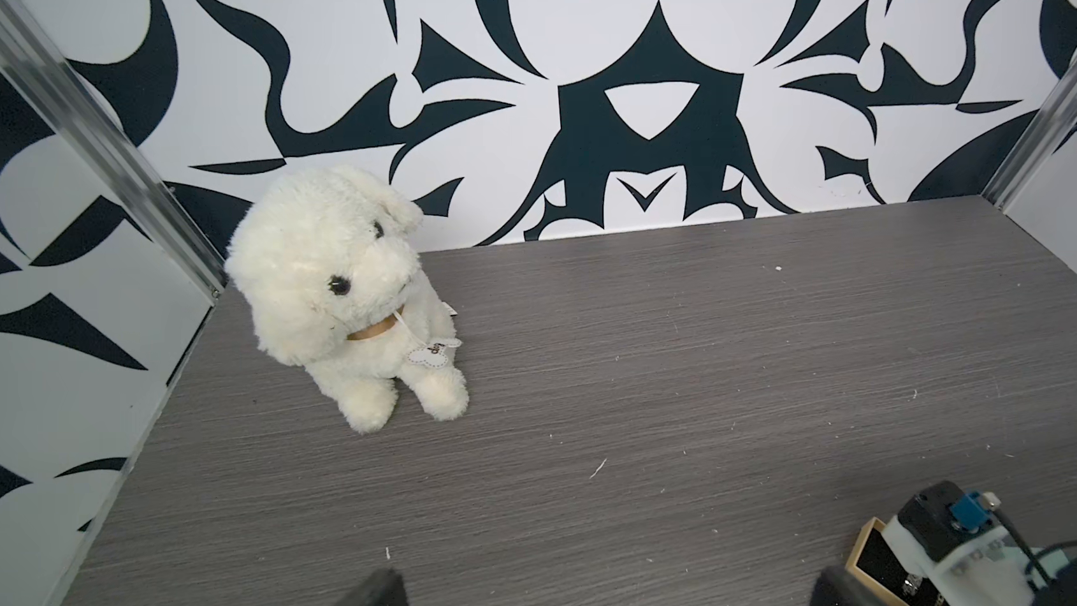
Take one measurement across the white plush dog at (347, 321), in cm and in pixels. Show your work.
Actual size ≈ 22.2 cm
Edge pixels: (303, 171), (379, 428)
Size in the image = √((379 - 303)² + (428 - 171)²) = 268 px
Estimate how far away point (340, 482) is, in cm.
39.1
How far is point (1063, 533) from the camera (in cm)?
36.6
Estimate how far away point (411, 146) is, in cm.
52.8
